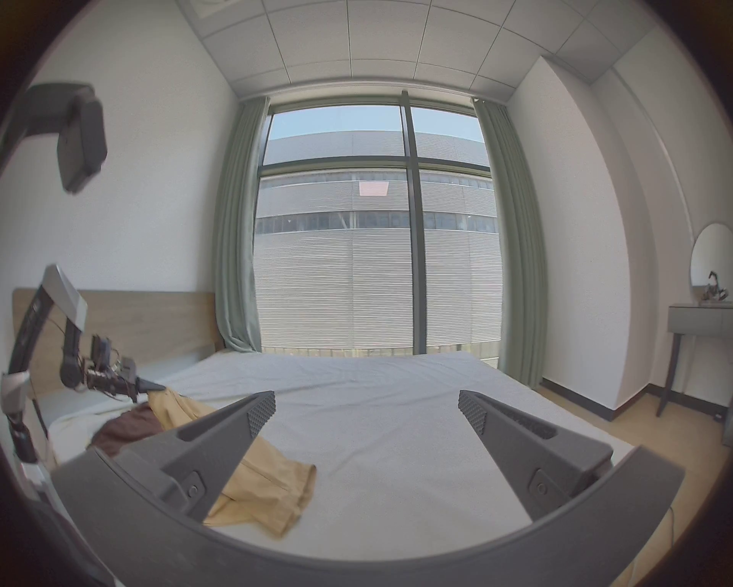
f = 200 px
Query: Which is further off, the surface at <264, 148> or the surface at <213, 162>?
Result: The surface at <264, 148>
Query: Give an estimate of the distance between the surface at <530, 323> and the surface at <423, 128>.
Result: 6.9 ft
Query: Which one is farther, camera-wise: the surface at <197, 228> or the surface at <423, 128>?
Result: The surface at <423, 128>
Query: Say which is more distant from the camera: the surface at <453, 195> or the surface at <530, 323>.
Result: The surface at <453, 195>
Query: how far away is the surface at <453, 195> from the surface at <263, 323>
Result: 6.6 ft
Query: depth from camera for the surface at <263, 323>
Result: 5.1 ft
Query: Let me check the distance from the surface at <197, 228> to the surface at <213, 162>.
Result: 2.2 ft
